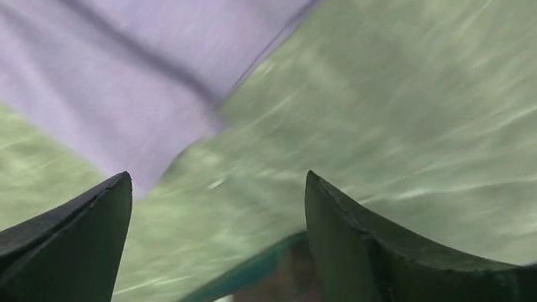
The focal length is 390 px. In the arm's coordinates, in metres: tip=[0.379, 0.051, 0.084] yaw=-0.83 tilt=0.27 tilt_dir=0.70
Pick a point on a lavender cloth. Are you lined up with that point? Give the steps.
Lavender cloth: pixel (111, 18)
Where the gripper would land: (220, 94)
Gap right in the image ≈ -0.050 m
Gap up in the image ≈ 0.043 m
Image right, in the arm's axes = (cos(yaw), sin(yaw)) = (cos(-0.83), sin(-0.83)) = (0.675, -0.738)
Image up, in the arm's axes = (-sin(yaw), cos(yaw)) = (0.738, 0.675)
Move = gap right × image right + gap up × image up = -0.050 × (0.675, -0.738) + 0.043 × (0.738, 0.675) = (-0.002, 0.066) m
Target = tip + move = (0.379, 0.051) + (-0.002, 0.066) = (0.377, 0.117) m
Length of the move = √((-0.002)² + 0.066²) = 0.066 m
Lined up (within 0.02 m)? 0.066 ≥ 0.02, so no
